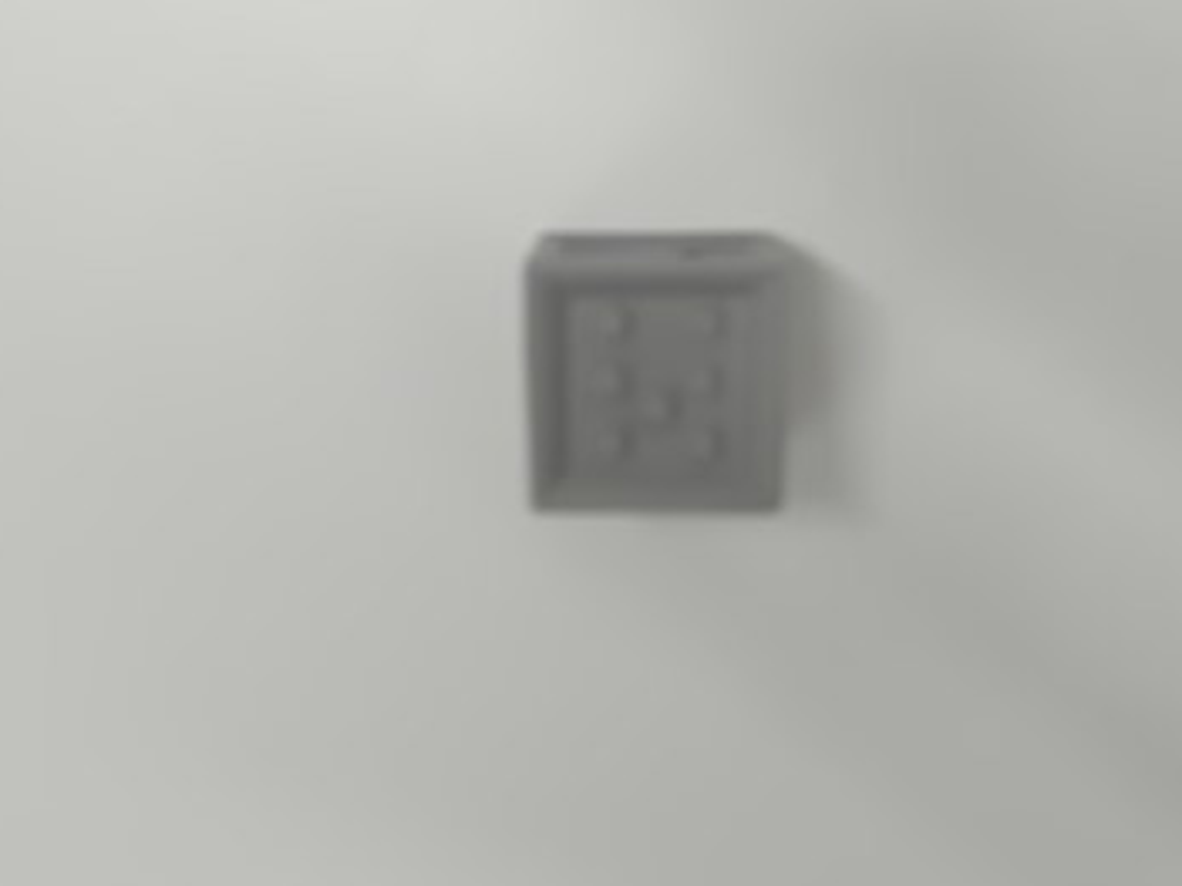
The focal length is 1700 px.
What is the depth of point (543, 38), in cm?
38.8
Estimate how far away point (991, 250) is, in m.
0.400
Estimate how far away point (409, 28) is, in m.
0.388
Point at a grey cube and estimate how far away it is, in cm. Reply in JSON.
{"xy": [654, 325], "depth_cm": 35.6}
